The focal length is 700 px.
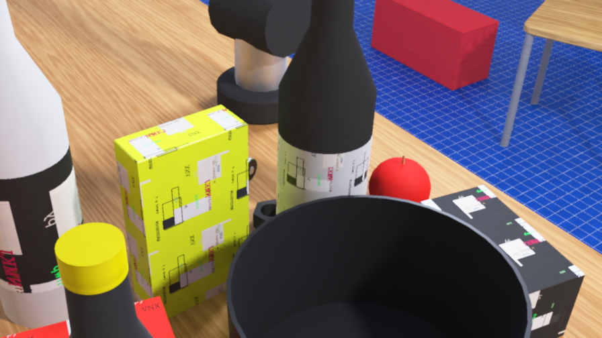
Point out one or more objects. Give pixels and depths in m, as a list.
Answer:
- box (185,205): 0.533 m

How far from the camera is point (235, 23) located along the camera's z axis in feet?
2.62

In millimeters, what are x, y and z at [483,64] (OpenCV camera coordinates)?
(753, -434, 2870)

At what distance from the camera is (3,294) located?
22.01 inches

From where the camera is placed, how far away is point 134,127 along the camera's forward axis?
835 millimetres

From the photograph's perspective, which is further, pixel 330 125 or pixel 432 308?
pixel 432 308

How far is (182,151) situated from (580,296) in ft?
1.24

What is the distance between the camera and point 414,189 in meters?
0.67

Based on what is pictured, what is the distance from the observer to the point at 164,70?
964 millimetres

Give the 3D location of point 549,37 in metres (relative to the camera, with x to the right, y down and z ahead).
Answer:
(0.792, -0.418, 2.213)

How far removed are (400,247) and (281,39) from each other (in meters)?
0.34

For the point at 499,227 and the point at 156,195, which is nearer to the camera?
the point at 156,195

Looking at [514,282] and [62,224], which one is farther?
[62,224]

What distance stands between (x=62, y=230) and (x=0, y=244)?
1.79 inches

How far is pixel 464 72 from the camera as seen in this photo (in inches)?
111.04

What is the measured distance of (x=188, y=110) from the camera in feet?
2.86

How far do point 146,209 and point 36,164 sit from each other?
0.08 meters

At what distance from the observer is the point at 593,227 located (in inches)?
83.65
